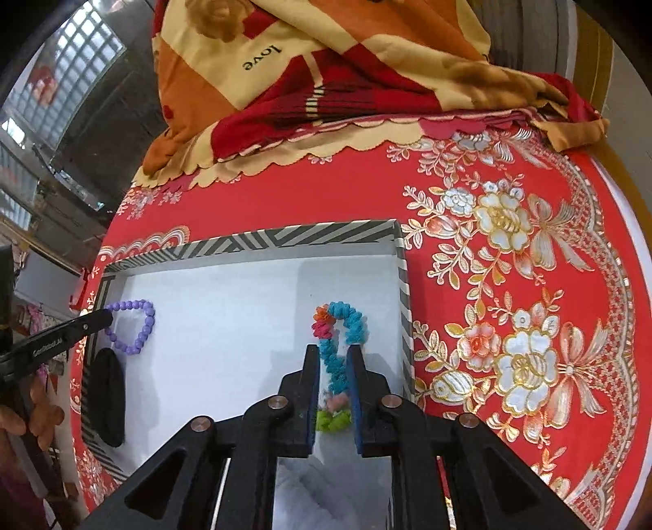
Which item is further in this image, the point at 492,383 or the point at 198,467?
the point at 492,383

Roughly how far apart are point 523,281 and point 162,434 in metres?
0.31

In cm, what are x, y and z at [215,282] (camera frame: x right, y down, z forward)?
(-9.4, -0.5, 19.4)

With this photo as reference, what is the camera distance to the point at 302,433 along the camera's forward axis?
0.06 m

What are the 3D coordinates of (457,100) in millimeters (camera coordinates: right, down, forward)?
(135, -197, 182)

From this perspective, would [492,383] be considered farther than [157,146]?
No

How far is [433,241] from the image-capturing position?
0.16 m

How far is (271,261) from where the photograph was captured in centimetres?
18.4

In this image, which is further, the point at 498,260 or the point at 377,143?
the point at 377,143

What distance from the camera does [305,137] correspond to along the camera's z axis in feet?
0.77

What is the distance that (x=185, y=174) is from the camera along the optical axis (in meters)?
0.29

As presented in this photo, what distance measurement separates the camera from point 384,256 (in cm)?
16.0

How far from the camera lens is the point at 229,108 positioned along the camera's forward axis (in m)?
0.27

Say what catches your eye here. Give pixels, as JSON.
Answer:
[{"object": "black folded cloth", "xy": [108, 396]}]

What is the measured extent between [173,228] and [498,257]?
324 mm

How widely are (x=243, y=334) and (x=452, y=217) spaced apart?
0.17m

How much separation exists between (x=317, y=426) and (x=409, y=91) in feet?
1.05

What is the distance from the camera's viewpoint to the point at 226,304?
0.601 feet
